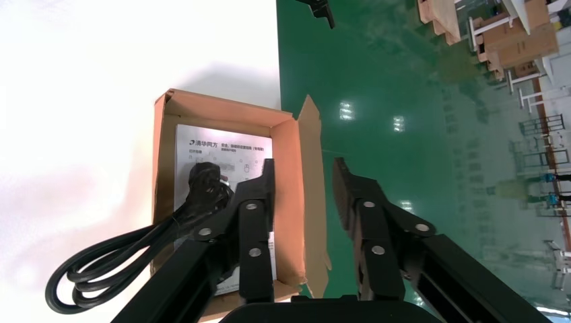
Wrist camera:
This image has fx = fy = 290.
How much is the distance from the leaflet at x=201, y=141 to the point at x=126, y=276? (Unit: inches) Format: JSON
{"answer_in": 7}

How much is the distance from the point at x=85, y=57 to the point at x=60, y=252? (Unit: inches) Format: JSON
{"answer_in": 8}

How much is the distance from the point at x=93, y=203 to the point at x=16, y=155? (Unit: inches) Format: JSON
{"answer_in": 3}

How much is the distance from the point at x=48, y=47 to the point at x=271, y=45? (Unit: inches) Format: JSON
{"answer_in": 13}

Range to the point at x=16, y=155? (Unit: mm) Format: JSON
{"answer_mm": 270}

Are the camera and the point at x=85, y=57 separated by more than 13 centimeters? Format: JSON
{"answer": true}

